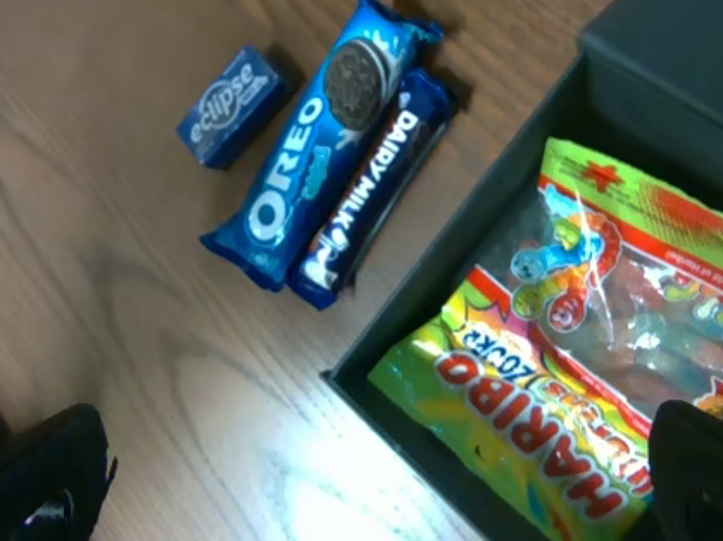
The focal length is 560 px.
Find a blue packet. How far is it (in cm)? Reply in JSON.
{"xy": [261, 238], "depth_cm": 32.3}
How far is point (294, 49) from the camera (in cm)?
36.8
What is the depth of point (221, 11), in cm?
39.3
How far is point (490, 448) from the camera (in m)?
0.275
